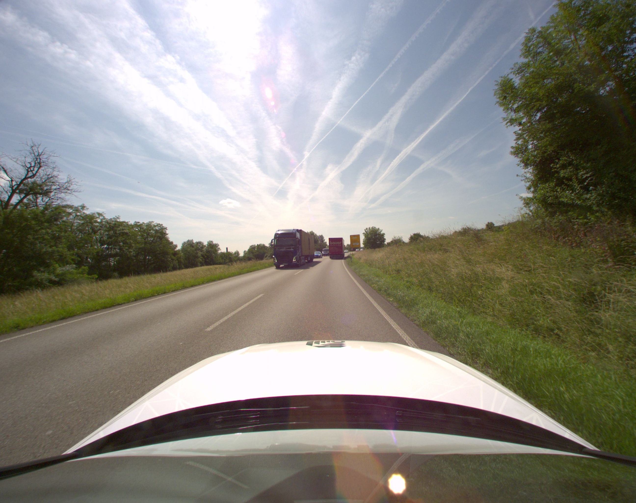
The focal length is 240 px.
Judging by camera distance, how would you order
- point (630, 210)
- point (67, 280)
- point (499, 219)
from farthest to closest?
point (67, 280) > point (499, 219) > point (630, 210)

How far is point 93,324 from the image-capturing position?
5349mm

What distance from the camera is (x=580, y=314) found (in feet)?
12.7

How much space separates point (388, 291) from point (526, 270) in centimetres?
389

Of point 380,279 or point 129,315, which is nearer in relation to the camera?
point 129,315

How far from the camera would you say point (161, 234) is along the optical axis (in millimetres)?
70035

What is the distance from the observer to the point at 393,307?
6262mm

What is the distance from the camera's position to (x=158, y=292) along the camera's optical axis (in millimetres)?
9632

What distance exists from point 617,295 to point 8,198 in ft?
145

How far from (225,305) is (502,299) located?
704 cm

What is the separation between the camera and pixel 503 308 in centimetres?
512

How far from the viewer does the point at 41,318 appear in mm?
5816

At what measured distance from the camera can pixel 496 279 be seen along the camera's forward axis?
6.50 meters

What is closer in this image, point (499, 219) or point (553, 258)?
point (553, 258)

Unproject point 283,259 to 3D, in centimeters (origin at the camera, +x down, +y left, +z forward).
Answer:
(99, 400, 2408)

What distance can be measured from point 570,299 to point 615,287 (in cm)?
64

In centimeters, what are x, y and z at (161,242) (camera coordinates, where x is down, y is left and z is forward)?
(-220, 4762, 7042)

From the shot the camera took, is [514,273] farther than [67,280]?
No

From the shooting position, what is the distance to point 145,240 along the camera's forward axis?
2613 inches

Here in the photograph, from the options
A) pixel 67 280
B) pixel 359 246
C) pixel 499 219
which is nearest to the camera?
pixel 499 219

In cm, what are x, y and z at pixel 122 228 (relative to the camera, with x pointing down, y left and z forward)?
(-506, 4631, 5515)

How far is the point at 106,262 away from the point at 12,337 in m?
66.7

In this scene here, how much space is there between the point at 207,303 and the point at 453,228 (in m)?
12.6
